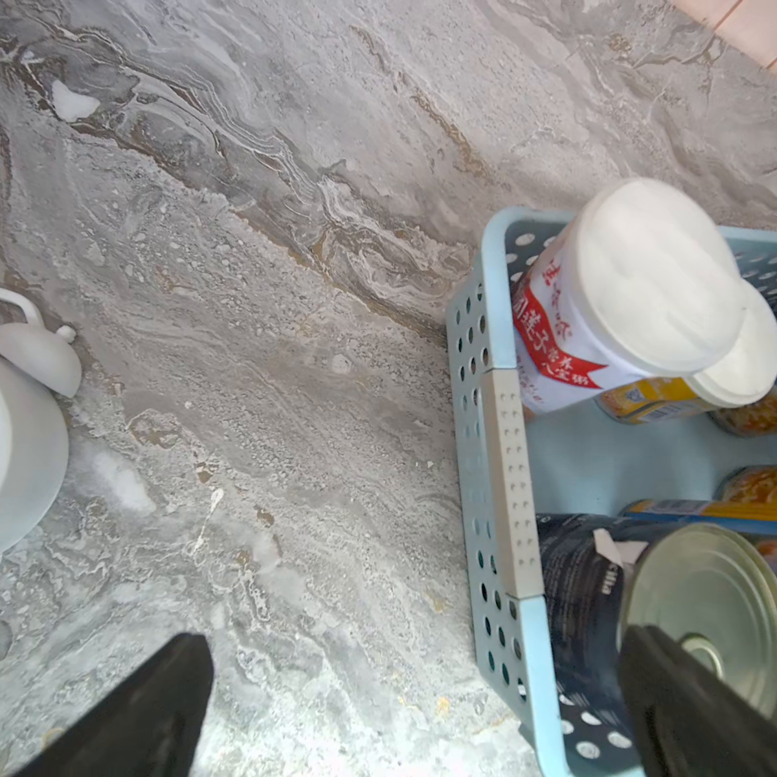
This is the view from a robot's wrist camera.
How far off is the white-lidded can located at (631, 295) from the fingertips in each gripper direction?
7 centimetres right / 5 centimetres up / 7 centimetres forward

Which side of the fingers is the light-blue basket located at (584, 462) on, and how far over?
10 centimetres right

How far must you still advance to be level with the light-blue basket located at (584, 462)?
15 centimetres

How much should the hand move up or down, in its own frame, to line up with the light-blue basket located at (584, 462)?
6 centimetres down

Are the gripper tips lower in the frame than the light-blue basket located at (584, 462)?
yes

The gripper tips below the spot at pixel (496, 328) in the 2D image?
yes

